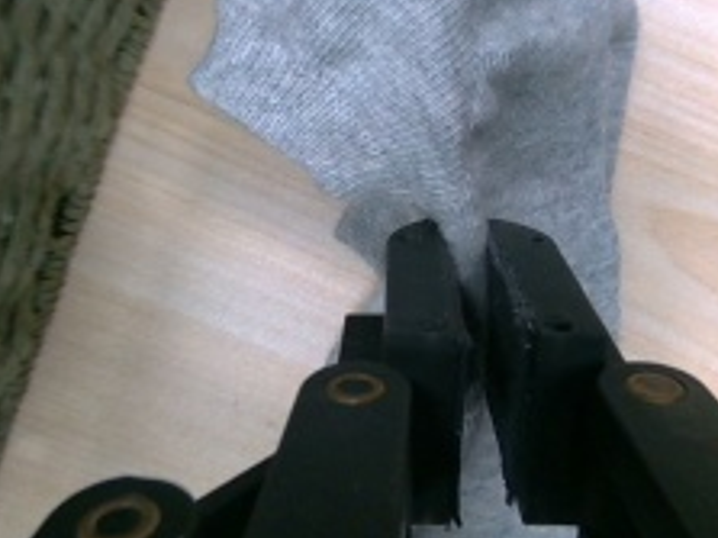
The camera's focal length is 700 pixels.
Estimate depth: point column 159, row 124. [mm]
The distance from the camera to point column 159, row 124 is 163 millimeters.

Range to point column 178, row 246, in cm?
From where the picture was taken, point column 178, row 246 is about 16.9 centimeters away.

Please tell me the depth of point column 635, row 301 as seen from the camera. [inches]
Point column 635, row 301 has a depth from the camera of 6.3 inches.

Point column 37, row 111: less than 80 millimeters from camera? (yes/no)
no

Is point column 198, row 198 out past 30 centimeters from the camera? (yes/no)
no

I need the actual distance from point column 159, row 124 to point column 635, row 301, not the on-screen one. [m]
The segment joining point column 159, row 124 and point column 635, row 301 has a length of 0.118 meters.

